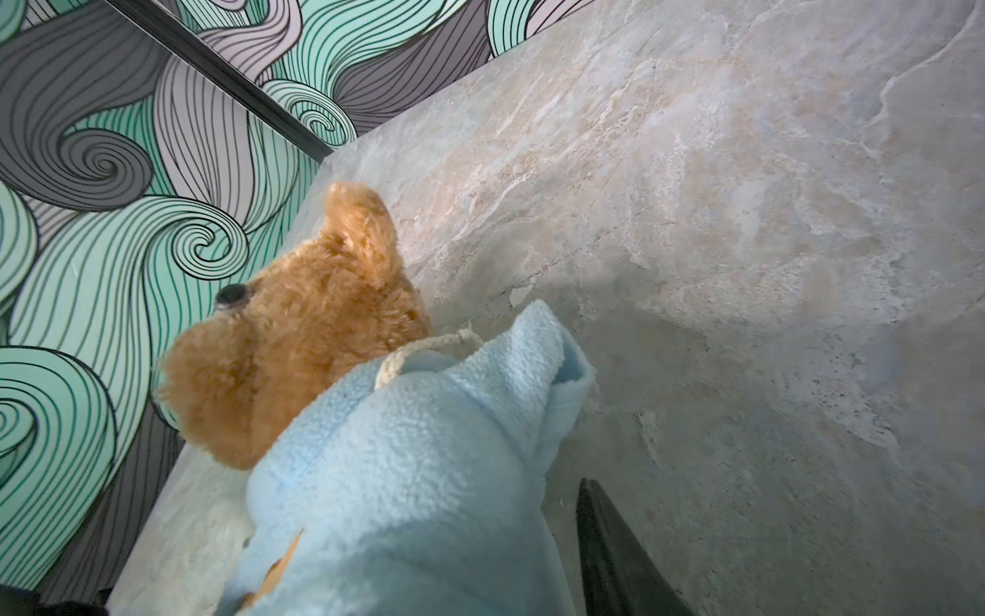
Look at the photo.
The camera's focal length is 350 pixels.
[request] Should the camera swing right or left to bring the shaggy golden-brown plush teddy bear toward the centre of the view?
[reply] left
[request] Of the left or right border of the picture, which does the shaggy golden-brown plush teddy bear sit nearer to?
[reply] left
